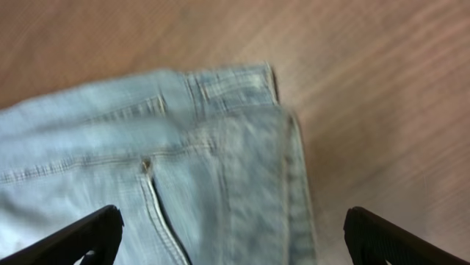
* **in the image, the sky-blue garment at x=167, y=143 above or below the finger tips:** above
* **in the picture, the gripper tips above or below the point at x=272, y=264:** above
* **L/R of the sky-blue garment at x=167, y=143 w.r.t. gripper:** left
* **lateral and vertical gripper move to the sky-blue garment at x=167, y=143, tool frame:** left 5.8 cm and down 2.4 cm
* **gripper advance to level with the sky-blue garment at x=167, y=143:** 11.1 cm
